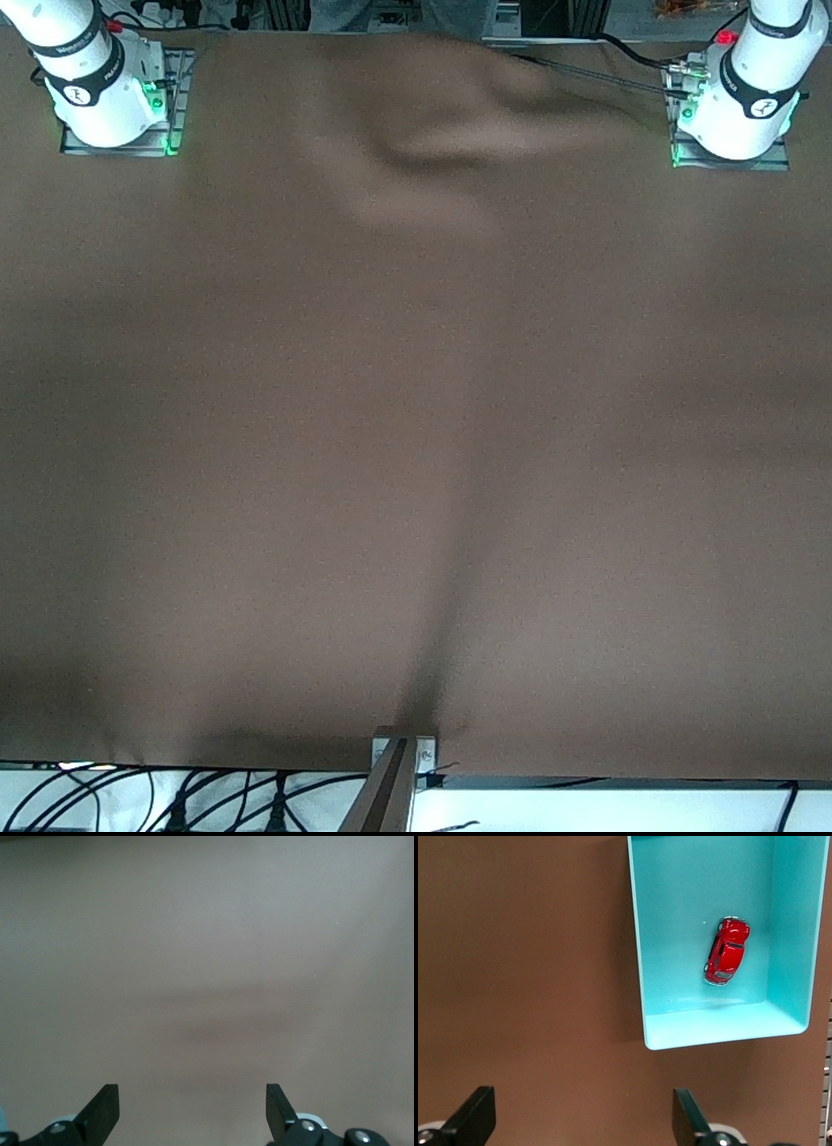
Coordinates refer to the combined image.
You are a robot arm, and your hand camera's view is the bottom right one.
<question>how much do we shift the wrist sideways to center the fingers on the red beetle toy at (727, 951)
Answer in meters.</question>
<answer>right: 0.198 m</answer>
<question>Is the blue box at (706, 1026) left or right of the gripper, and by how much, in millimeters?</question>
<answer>right: 173 mm</answer>
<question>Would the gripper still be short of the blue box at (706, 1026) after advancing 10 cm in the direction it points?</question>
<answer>yep</answer>
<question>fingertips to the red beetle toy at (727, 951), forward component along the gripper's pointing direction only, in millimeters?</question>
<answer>307 mm</answer>
